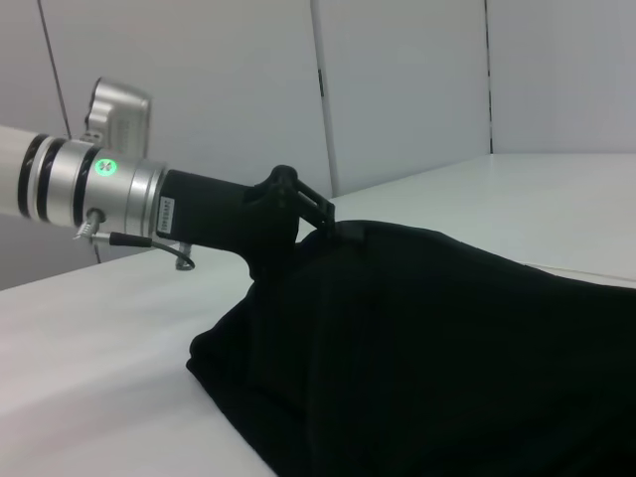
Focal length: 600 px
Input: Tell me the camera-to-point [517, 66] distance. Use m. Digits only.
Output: 1.157
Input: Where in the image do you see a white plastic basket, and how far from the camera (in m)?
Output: Not in the image.
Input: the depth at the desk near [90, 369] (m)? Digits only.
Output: 0.463
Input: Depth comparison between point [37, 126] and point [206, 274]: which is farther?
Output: point [37, 126]
